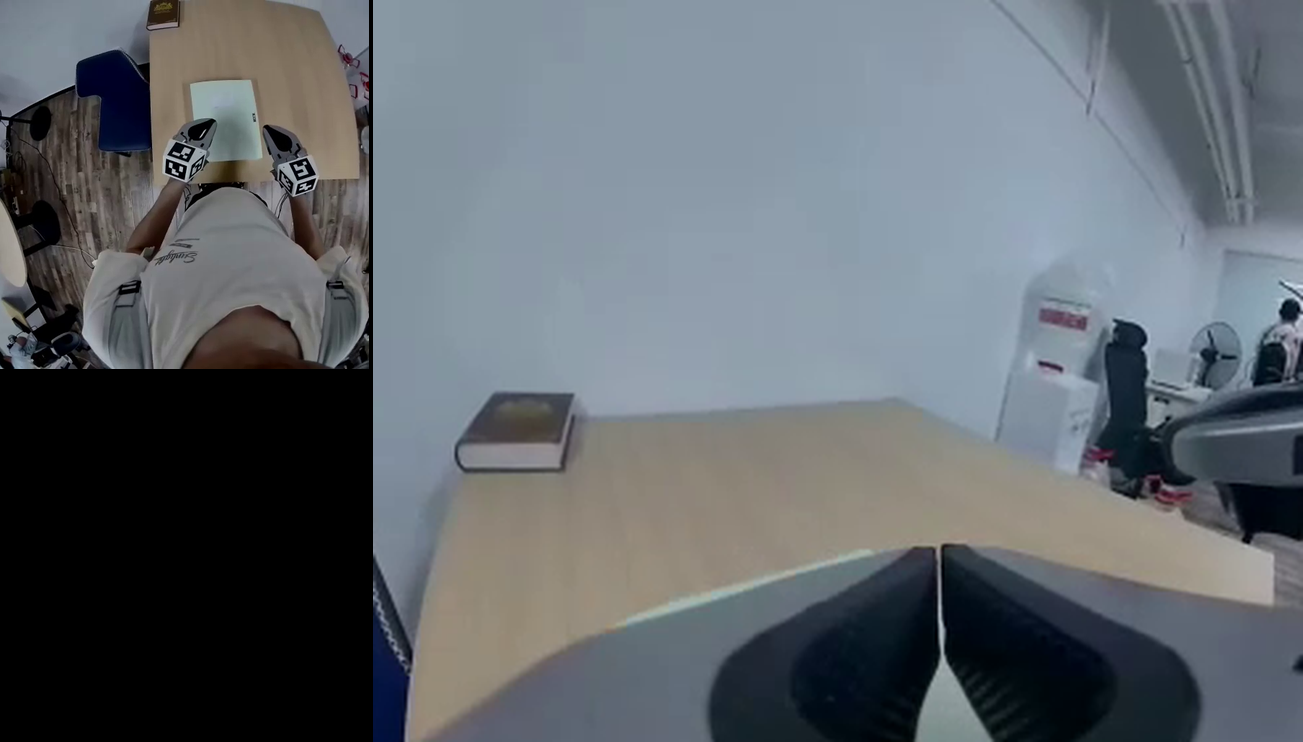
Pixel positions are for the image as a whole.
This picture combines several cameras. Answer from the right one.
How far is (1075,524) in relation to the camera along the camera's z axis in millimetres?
557

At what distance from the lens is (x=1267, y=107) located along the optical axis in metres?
1.90

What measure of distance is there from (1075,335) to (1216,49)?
1.99 meters

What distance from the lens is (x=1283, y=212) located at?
2.46 metres

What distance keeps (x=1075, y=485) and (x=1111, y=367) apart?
1498 millimetres

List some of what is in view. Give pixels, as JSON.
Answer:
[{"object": "book", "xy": [520, 431]}]

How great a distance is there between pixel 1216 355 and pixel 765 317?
4737 millimetres

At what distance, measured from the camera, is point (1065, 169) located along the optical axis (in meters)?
1.41

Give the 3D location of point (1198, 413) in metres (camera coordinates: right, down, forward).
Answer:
(0.181, 0.026, 0.150)

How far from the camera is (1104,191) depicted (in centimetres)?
162.6

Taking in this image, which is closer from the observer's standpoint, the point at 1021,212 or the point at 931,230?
the point at 931,230

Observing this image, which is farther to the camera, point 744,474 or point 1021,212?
point 1021,212

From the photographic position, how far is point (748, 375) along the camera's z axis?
3.038 ft

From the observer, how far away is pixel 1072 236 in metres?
1.54

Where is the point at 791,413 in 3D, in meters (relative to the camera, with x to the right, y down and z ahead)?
(-0.109, 0.099, 0.943)

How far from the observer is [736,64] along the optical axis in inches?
27.89

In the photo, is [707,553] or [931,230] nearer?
[707,553]

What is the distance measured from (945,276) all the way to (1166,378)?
2.16m
